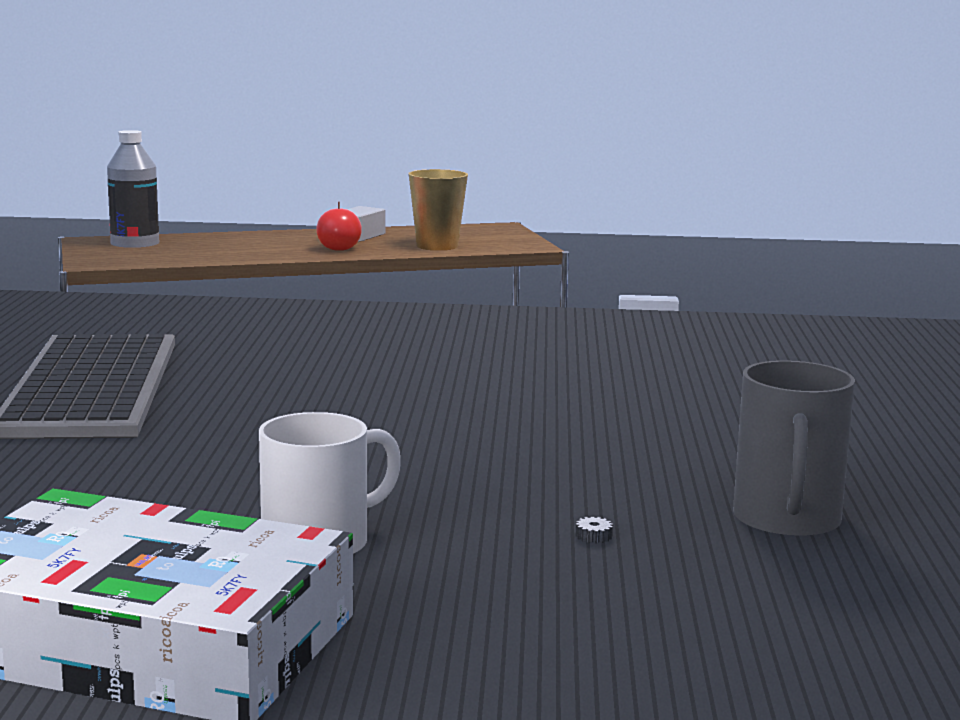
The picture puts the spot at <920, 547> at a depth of 1.105 meters.
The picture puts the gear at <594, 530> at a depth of 1.098 meters.
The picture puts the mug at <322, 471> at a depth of 1.040 meters.
